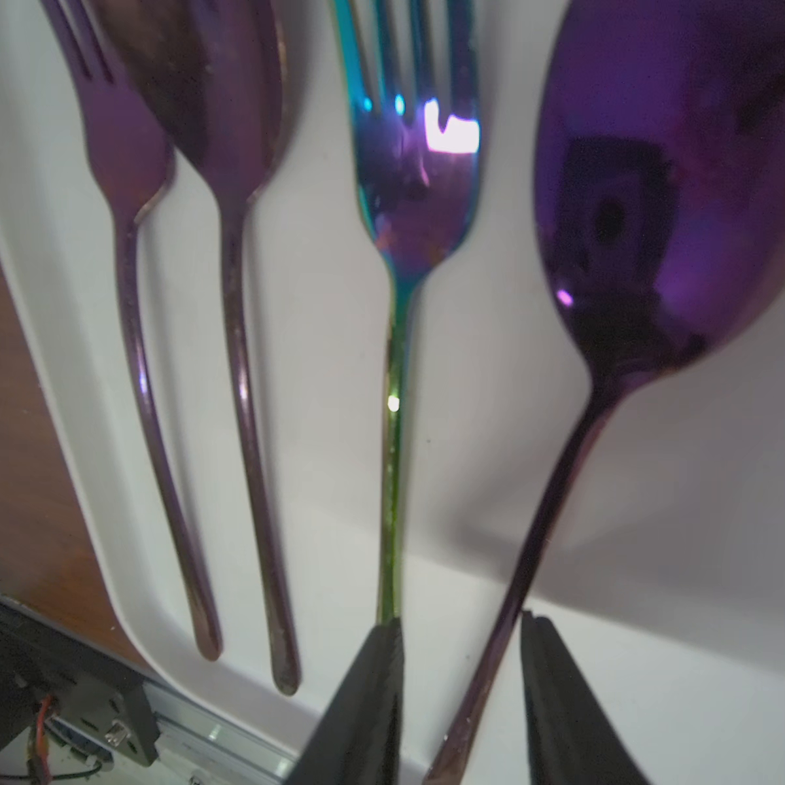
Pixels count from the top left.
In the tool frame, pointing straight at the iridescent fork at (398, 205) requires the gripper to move up.
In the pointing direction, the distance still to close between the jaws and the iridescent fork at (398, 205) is 1.9 cm.
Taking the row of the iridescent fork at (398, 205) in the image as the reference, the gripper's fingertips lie below it.
